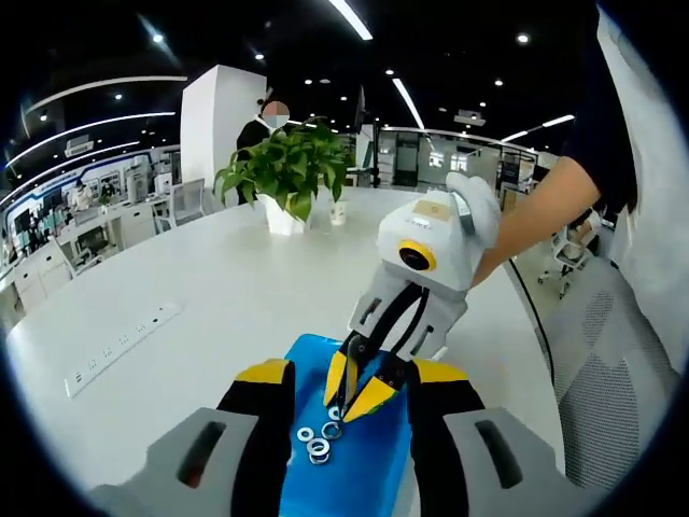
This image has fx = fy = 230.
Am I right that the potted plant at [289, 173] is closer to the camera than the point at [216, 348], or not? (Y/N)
N.

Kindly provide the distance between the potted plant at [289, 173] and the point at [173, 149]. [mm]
Around 6068 millimetres.

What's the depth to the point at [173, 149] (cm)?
Around 396.2 centimetres.

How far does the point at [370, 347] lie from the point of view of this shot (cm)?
Around 17.2 centimetres.

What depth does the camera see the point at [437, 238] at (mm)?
Around 126 millimetres.

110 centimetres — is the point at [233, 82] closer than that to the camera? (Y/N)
N.

